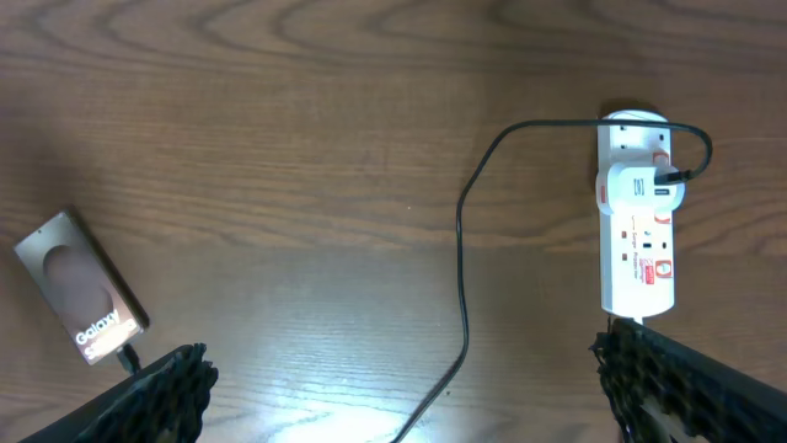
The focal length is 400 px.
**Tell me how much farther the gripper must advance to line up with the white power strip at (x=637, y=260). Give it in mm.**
Roughly 273 mm

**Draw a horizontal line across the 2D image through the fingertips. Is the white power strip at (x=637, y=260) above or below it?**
Above

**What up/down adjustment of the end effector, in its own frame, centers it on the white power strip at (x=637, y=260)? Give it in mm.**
Down: 130 mm

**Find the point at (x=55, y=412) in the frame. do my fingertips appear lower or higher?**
Higher

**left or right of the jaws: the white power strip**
Right

